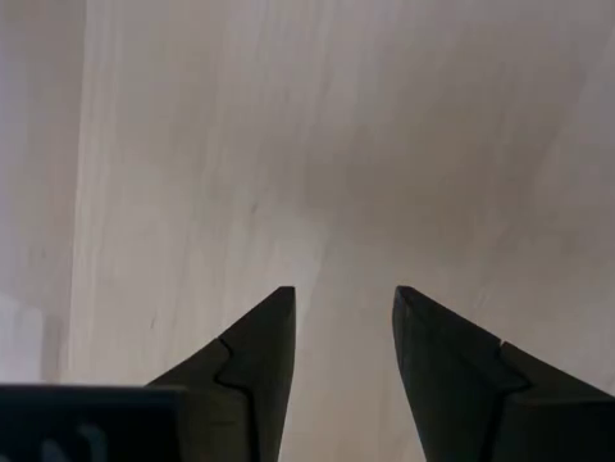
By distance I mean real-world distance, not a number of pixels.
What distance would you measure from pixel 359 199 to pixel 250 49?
0.174ft

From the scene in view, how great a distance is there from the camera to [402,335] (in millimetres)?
91

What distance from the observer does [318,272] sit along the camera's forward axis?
0.438 feet

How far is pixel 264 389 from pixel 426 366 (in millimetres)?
31

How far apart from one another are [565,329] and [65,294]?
0.175 metres

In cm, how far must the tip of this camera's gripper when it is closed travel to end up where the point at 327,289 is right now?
2.5

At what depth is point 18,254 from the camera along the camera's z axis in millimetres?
160

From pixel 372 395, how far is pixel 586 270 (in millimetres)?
77

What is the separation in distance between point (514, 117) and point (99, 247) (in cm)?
14.1

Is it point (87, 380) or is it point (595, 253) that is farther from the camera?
point (87, 380)

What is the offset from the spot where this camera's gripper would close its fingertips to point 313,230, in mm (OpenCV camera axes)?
(-5, -21, 20)

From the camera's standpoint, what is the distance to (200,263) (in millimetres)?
142

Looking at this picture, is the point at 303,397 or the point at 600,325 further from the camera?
the point at 303,397

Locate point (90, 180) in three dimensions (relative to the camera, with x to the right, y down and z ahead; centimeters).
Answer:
(-7.6, -1.8, 14.2)

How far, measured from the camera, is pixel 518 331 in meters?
0.125

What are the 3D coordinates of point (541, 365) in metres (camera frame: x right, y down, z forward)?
(0.038, 0.021, 0.067)

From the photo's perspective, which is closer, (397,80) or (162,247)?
(397,80)

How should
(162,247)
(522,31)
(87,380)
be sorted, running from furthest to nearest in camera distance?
(87,380) > (162,247) > (522,31)

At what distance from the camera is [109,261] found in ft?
0.495

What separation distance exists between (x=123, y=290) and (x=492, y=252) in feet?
0.419

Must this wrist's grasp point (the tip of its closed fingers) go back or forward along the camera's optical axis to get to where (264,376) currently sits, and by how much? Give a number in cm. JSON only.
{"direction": "back", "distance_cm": 3.9}

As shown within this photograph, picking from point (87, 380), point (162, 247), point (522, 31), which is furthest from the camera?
point (87, 380)

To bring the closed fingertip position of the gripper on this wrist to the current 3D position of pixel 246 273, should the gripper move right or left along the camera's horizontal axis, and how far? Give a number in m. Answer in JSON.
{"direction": "left", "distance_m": 0.028}

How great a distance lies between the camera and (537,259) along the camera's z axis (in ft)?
0.385

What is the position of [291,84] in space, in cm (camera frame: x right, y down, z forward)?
(-0.5, -4.2, 11.8)

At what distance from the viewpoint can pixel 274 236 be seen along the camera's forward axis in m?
0.133

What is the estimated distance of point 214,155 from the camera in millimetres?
129
